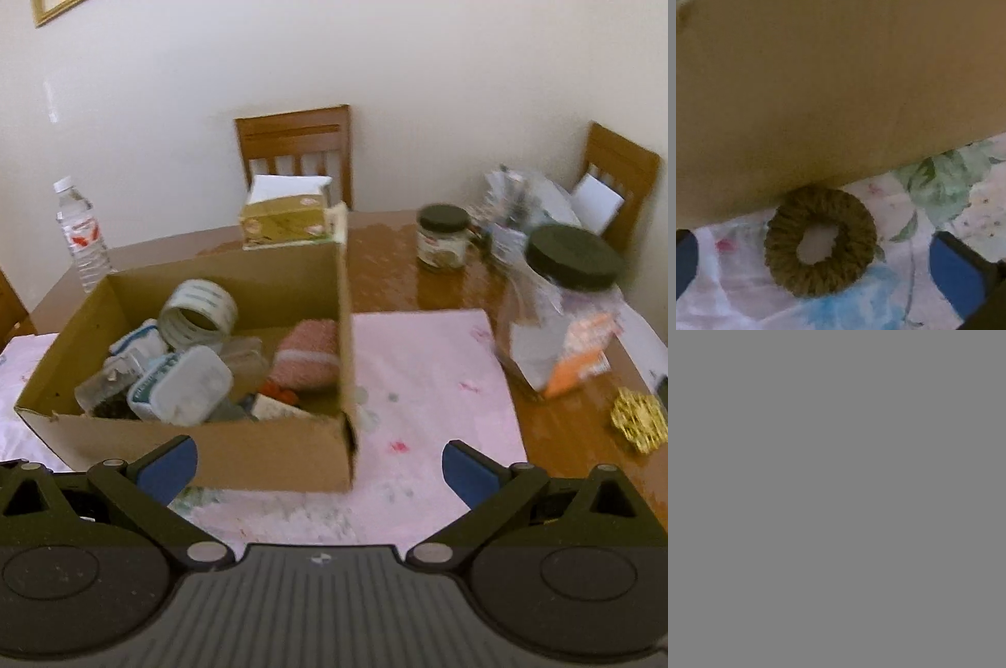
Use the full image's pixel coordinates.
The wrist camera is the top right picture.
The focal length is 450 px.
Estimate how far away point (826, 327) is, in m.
0.15
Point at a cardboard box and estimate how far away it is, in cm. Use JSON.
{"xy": [821, 64], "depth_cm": 10.8}
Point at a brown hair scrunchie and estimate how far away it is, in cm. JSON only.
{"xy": [819, 248], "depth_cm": 16.1}
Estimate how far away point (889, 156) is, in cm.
16.6
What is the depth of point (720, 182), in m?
0.14
